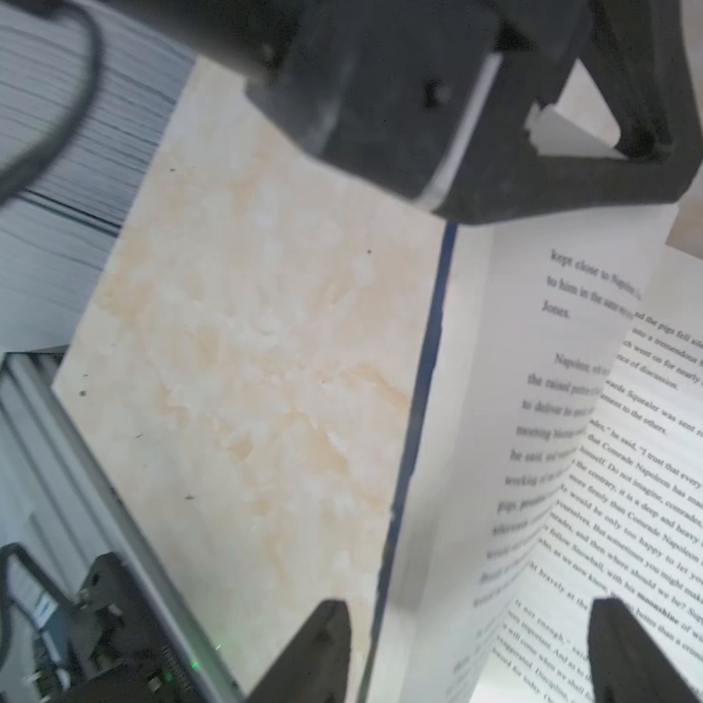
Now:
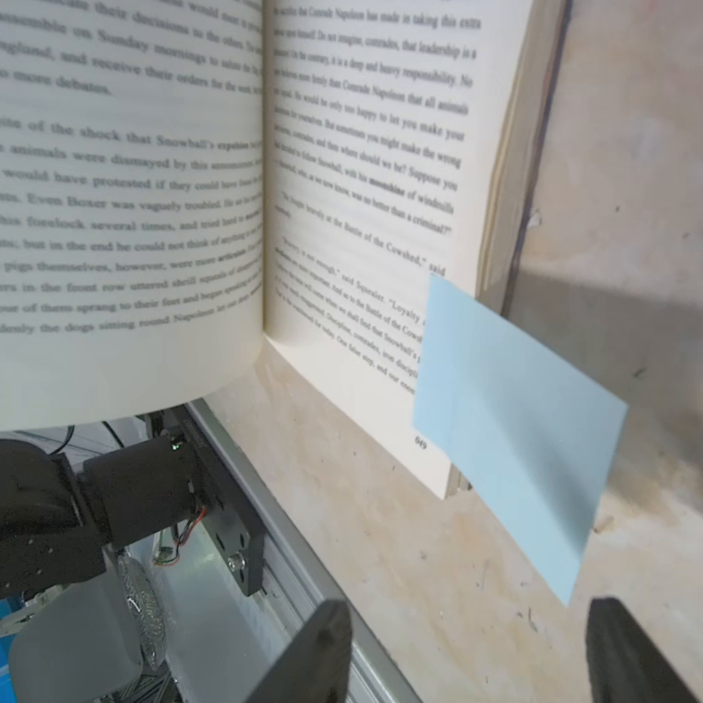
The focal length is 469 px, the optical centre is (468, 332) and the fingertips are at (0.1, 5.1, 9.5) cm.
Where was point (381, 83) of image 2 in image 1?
[675, 537]
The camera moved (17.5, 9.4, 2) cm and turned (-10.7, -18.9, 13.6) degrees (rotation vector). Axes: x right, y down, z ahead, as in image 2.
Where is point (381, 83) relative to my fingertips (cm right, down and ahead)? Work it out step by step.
Match in image 1: (675, 537)
Lens distortion: small
Without the rotation = (675, 537) rotated by (10.7, 18.9, -13.6) degrees = (923, 394)
Parallax in x = 923 − 381 = 542 px
Pixels from centre = 923 − 468 = 455 px
Depth = (focal length × move right − pixels from centre × move ahead) / parallax = (469 × 17.5 − 455 × 2) / 542 = (8207.5 − 910) / 542 = 7297.5 / 542 = 13.5 cm
Right of the camera ≈ -2.5 cm
Down from the camera ≈ -6.7 cm
Offset = (right, down, depth) − fingertips = (-2.5, -6.7, 13.5) − (0.1, 5.1, 9.5) = (-2.6, -11.8, 4.0) cm
If I closed now, would that point be between the fingertips? no
